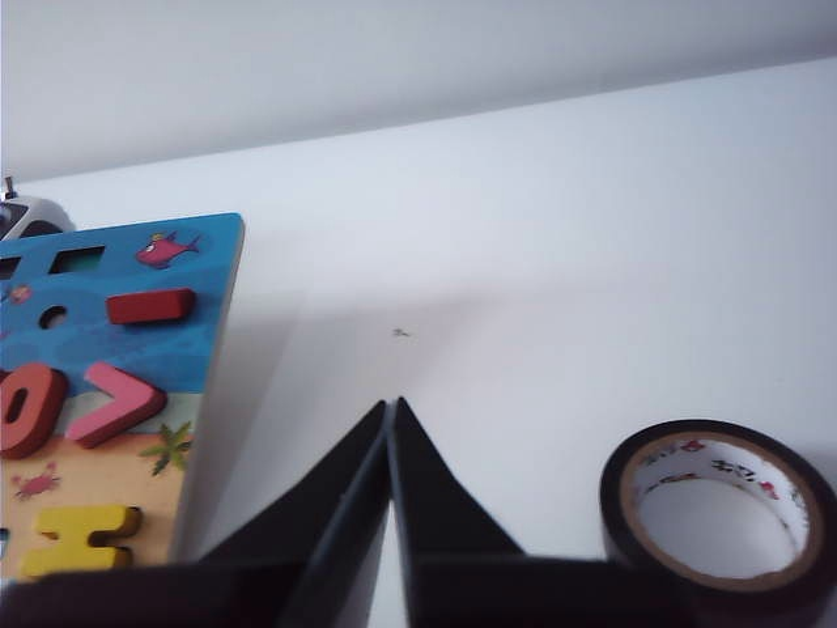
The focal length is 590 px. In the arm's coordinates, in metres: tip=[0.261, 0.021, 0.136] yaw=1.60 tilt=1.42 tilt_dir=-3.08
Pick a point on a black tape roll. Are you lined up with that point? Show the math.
Black tape roll: pixel (718, 517)
Where the gripper would land if lowered vertically: (440, 610)
Error right in the picture ≈ 0.089 m
Error up in the picture ≈ 0.021 m
Picture right, in the arm's axes = (cos(yaw), sin(yaw)) = (cos(1.60), sin(1.60)) = (-0.029, 1.000)
Picture up, in the arm's axes = (-sin(yaw), cos(yaw)) = (-1.000, -0.029)
Move = error right × picture right + error up × picture up = 0.089 × (-0.029, 1.000) + 0.021 × (-1.000, -0.029) = (-0.024, 0.088) m
Target = tip + move = (0.261, 0.021) + (-0.024, 0.088) = (0.237, 0.109) m
Length of the move = √((-0.024)² + 0.088²) = 0.091 m
Lined up (within 0.02 m)? 0.091 ≥ 0.02, so no
